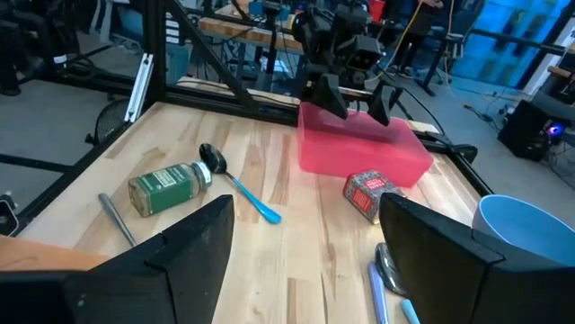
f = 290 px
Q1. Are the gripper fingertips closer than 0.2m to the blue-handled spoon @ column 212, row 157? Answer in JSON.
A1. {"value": false}

